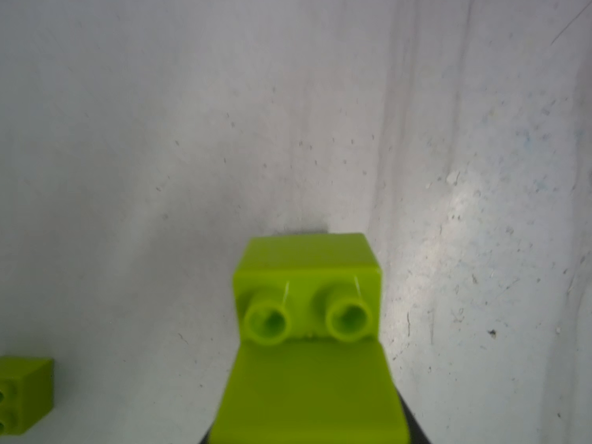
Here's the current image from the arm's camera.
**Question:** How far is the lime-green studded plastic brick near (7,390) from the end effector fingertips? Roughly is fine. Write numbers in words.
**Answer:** seven inches

